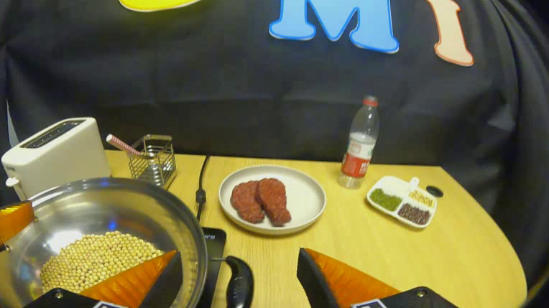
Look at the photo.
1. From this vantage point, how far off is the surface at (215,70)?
The surface at (215,70) sits about 49.1 centimetres away.
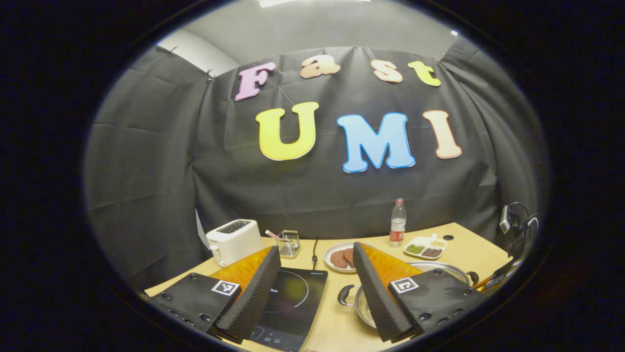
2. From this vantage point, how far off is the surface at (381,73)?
The surface at (381,73) sits about 69.0 centimetres away.
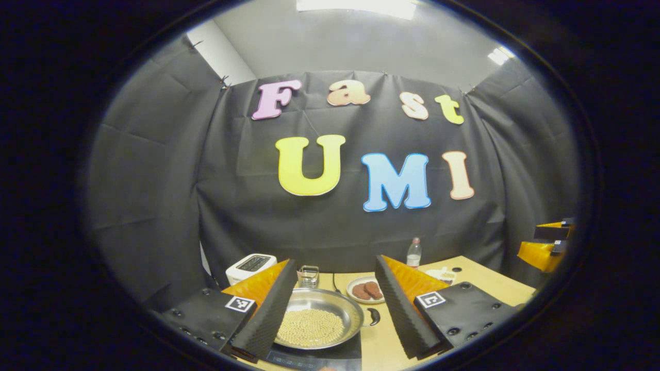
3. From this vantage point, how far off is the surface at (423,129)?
The surface at (423,129) sits about 82.0 centimetres away.
